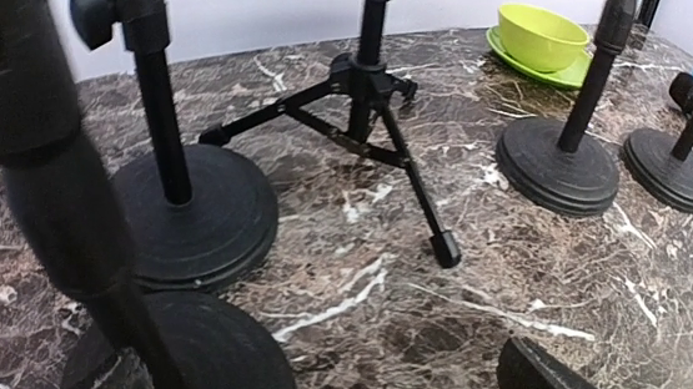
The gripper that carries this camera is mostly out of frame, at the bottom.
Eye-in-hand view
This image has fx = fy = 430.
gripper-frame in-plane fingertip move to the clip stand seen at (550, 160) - 16.9 cm to the right, 3.8 cm down
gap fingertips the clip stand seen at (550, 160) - 26.1 cm
